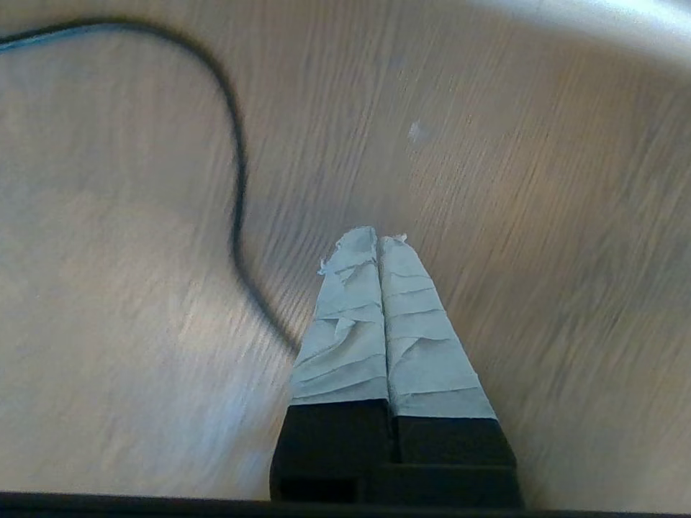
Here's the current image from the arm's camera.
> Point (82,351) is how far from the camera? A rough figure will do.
Approximately 46 cm.
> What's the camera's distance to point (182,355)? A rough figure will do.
Approximately 49 cm.
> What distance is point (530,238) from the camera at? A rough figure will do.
Approximately 52 cm.
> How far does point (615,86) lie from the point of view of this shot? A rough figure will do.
Approximately 47 cm.
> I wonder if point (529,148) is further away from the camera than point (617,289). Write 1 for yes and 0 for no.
0
